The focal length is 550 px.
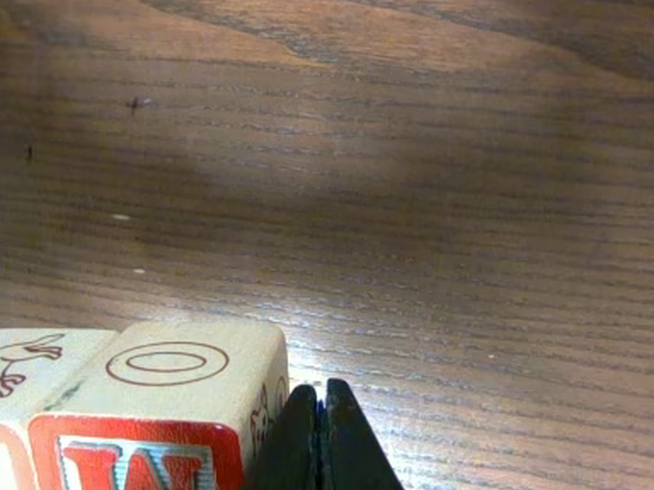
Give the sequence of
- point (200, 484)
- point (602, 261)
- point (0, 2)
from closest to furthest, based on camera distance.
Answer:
point (200, 484) → point (602, 261) → point (0, 2)

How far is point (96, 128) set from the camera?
17.0 centimetres

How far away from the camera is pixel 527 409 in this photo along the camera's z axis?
0.156 meters

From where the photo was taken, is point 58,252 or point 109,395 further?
point 58,252

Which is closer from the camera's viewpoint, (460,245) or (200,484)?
(200,484)

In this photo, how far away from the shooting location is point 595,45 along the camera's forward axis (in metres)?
0.157

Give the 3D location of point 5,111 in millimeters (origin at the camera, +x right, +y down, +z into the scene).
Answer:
(-105, -44, 174)

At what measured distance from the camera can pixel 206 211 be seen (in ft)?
0.545

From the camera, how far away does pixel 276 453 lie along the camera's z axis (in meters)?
0.070

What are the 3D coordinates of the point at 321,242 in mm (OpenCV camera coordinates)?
(-2, -1, 162)

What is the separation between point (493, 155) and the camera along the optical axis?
15.9cm

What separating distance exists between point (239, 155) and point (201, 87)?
2.5cm

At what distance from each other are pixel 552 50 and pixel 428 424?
0.368 ft

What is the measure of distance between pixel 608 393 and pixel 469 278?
0.158ft

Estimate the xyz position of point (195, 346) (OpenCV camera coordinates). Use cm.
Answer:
(-2.3, 1.7, 9.5)

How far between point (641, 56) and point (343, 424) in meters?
0.139

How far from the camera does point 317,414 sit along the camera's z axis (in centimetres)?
8.3

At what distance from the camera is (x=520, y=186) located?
15.8 centimetres

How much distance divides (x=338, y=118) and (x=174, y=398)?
107 millimetres

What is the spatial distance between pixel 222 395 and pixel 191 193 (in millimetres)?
100

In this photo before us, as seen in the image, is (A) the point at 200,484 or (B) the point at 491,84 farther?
(B) the point at 491,84

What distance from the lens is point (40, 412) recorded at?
0.243 feet

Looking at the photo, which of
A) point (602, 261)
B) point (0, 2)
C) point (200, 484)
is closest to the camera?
point (200, 484)
